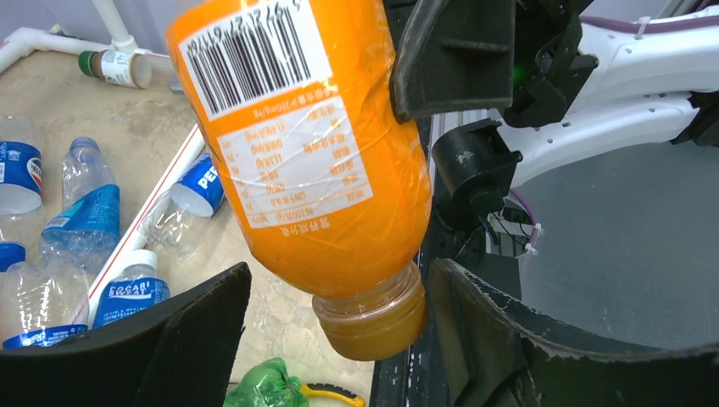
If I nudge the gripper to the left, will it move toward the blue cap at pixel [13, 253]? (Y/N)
Y

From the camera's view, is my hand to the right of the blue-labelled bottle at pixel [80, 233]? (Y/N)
Y

